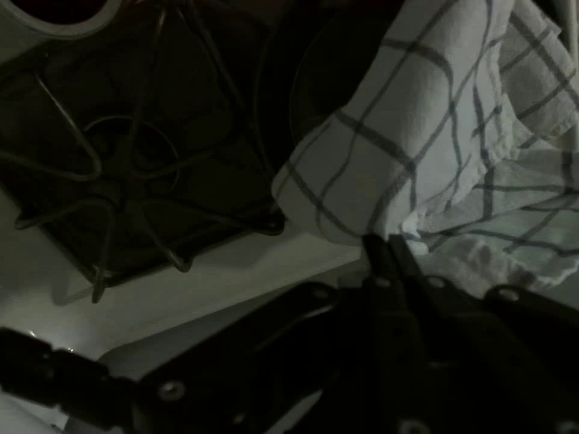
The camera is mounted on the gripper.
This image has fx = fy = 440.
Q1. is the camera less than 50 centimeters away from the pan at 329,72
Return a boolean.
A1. True

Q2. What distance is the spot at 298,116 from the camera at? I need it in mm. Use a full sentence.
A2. The z-distance from the camera to the spot at 298,116 is 312 millimeters.

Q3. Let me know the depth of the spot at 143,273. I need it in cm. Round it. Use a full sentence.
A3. The camera sees the spot at 143,273 at a depth of 45 centimeters.

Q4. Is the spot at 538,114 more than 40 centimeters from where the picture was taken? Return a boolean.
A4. False

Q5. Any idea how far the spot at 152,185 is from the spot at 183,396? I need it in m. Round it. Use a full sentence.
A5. A straight line from the spot at 152,185 to the spot at 183,396 would be 0.34 meters long.

